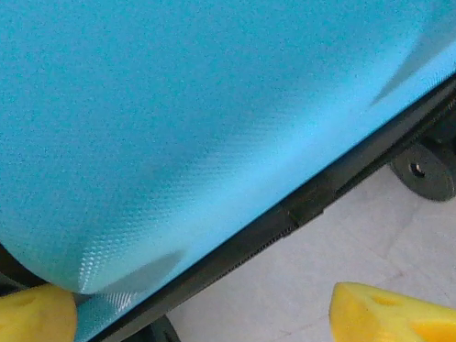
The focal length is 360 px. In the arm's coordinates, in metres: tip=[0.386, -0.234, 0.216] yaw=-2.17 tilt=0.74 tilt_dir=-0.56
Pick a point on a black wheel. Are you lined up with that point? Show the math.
Black wheel: pixel (429, 169)
Where the gripper would land if lowered vertically: (212, 281)
Gap right in the picture ~ 0.151 m
Gap up in the picture ~ 0.073 m
Picture right, in the arm's axes = (cos(yaw), sin(yaw)) = (cos(-2.17), sin(-2.17)) = (-0.564, -0.826)
Picture up, in the arm's axes = (-sin(yaw), cos(yaw)) = (0.826, -0.564)
Move = gap right * picture right + gap up * picture up = 0.151 * (-0.564, -0.826) + 0.073 * (0.826, -0.564) = (-0.025, -0.166) m
Target = tip + move = (0.386, -0.234) + (-0.025, -0.166) = (0.361, -0.400) m
Distance to move = sqrt((-0.025)**2 + (-0.166)**2) = 0.168 m
Lined up (within 0.02 m)? 0.168 >= 0.02, so no
